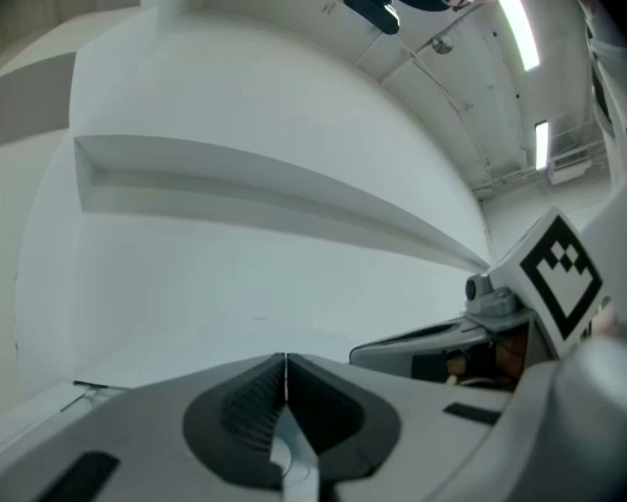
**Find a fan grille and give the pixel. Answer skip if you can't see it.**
skip

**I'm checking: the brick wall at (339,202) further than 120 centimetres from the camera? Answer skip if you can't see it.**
skip

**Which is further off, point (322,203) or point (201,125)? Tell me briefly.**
Probably point (322,203).

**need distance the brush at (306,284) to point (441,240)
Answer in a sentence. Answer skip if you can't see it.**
skip

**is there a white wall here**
Yes.

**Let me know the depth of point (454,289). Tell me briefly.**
Close to 145.3 centimetres.

